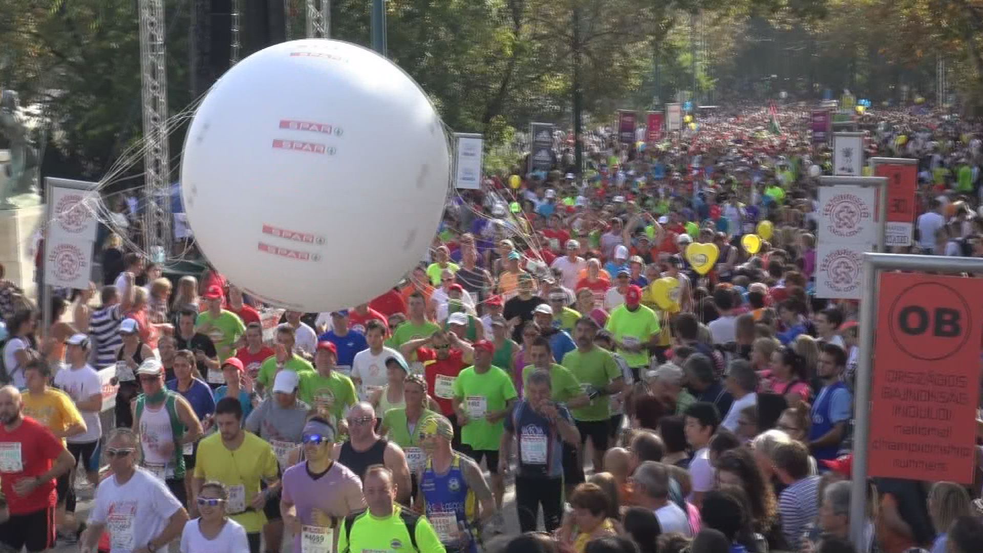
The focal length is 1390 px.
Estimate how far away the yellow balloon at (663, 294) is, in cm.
1340.6
